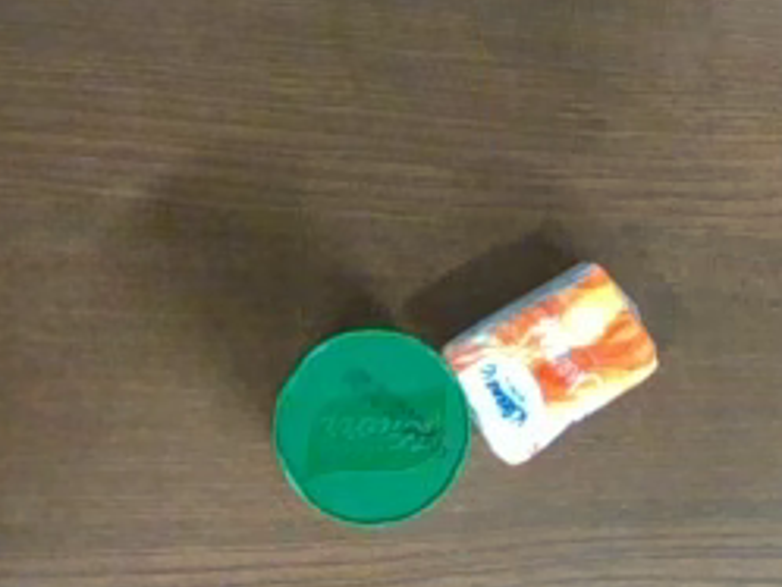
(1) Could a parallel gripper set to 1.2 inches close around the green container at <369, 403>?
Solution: No.
